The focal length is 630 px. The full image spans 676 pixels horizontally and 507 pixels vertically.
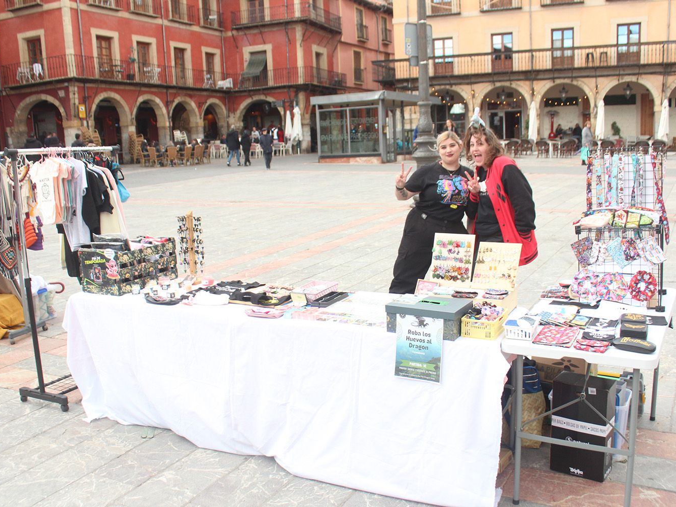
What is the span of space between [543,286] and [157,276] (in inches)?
147

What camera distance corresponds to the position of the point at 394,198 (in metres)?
12.6

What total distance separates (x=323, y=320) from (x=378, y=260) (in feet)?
14.3

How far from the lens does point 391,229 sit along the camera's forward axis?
9300mm

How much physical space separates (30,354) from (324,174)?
1484cm

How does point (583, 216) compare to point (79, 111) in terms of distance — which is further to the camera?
point (79, 111)

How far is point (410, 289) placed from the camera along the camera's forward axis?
413 centimetres

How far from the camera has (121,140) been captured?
29.3 metres

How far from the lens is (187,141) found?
31733 mm

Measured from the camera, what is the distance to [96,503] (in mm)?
2833

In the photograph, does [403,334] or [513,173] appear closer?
[403,334]

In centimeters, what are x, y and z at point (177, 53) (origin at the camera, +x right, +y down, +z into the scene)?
(-792, -984, 3133)

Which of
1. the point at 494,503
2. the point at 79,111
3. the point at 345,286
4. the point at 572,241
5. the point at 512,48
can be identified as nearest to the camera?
the point at 494,503

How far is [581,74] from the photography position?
2851 cm

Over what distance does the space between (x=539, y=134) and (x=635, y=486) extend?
31147mm

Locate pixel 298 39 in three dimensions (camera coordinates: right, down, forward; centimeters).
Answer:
(-206, -1129, 3345)

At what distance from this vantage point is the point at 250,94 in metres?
34.2

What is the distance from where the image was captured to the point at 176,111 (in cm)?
3311

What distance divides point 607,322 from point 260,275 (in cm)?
443

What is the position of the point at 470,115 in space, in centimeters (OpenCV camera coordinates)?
(642, -668, 3074)

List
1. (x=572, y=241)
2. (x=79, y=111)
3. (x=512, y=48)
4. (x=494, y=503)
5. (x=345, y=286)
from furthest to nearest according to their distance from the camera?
(x=512, y=48) > (x=79, y=111) > (x=572, y=241) > (x=345, y=286) > (x=494, y=503)

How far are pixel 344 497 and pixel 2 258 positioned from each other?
3827 mm
